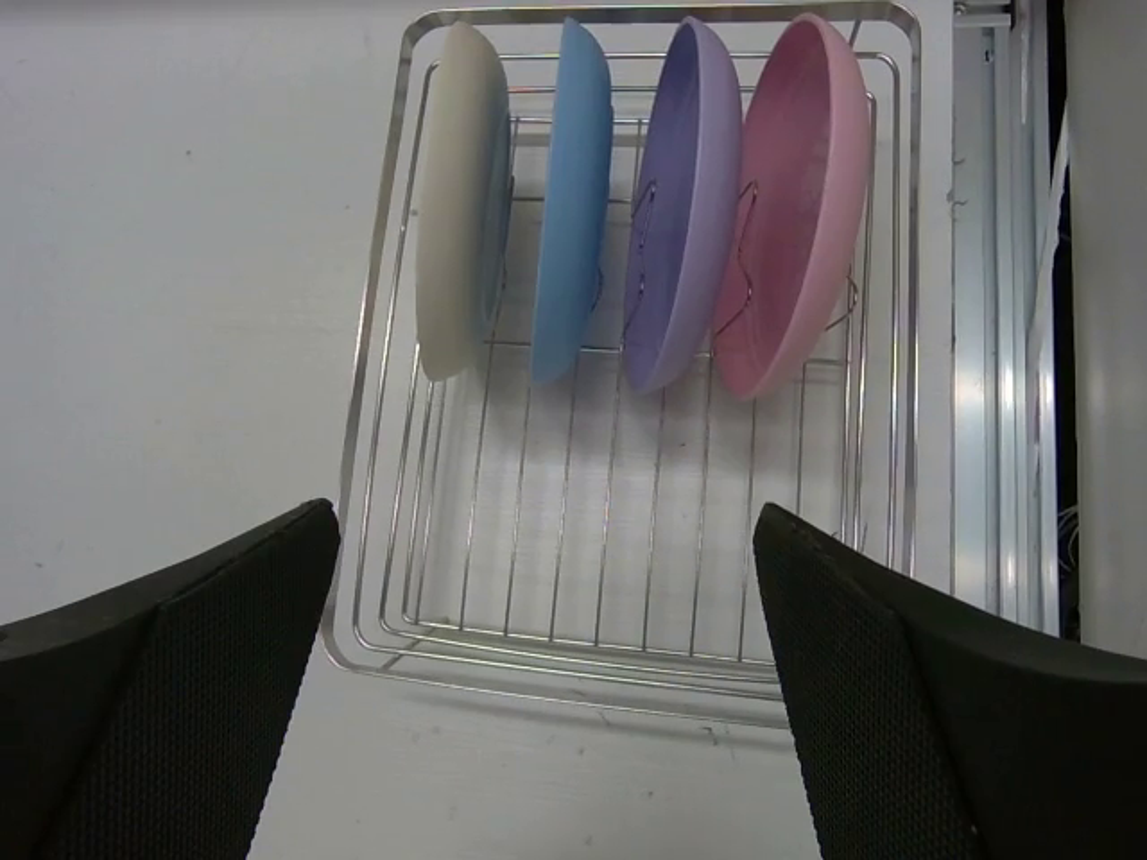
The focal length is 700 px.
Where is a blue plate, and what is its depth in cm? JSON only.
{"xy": [579, 142], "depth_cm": 31.1}
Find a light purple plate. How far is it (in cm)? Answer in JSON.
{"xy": [703, 108], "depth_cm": 30.0}
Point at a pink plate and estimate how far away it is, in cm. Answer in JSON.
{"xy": [807, 144], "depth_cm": 35.8}
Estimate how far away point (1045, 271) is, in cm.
50.8
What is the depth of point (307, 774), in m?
0.48
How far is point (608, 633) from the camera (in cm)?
46.8
